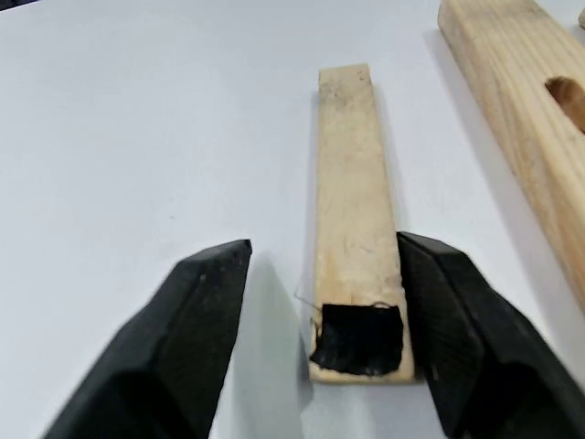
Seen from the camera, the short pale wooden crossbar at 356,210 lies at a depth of 3.7 inches.
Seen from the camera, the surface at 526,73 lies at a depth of 4.7 inches.
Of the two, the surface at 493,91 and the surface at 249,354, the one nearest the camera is the surface at 249,354.
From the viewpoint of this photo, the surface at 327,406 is 3.3 inches away.
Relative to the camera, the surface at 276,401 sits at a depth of 3.4 inches.
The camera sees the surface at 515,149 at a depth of 4.5 inches.
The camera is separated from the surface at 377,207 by 3.7 inches.
